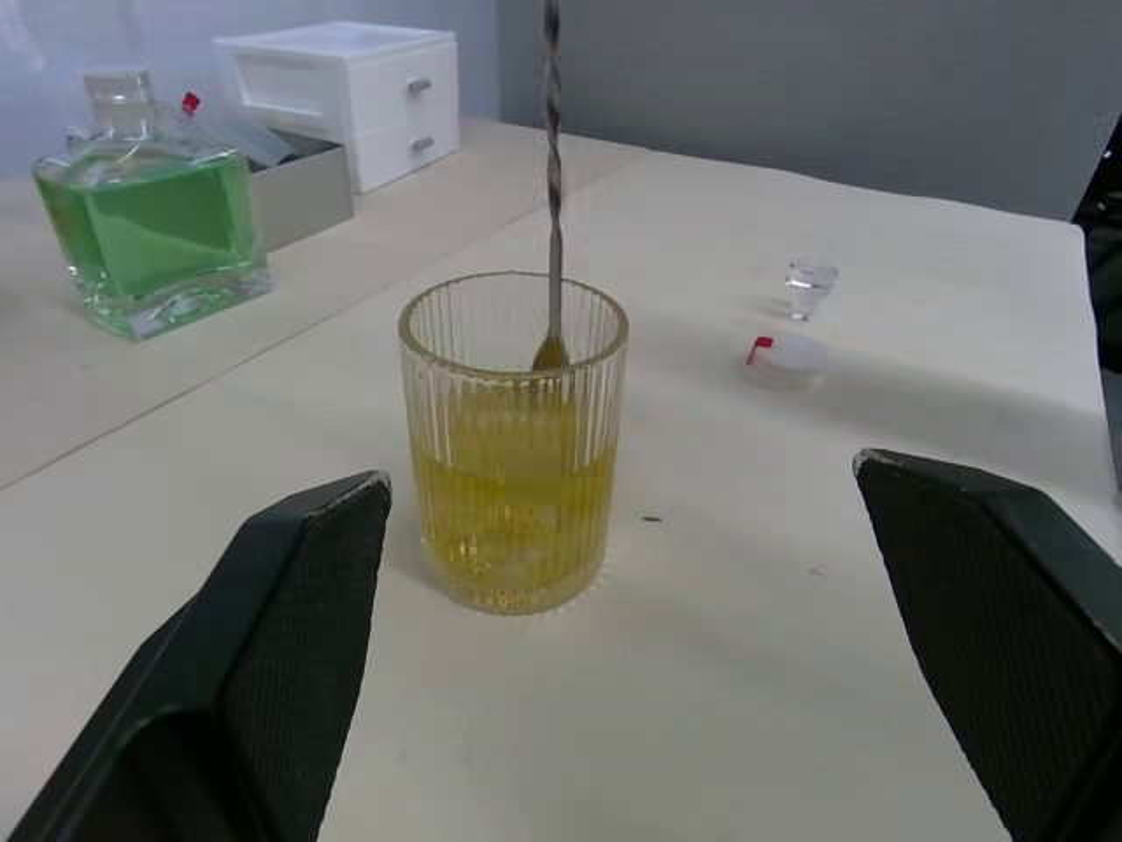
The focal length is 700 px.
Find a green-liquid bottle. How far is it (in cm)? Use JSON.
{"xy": [149, 227], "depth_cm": 36.0}
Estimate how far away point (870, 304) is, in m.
0.443
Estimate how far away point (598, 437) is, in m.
0.211
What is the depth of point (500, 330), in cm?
23.6
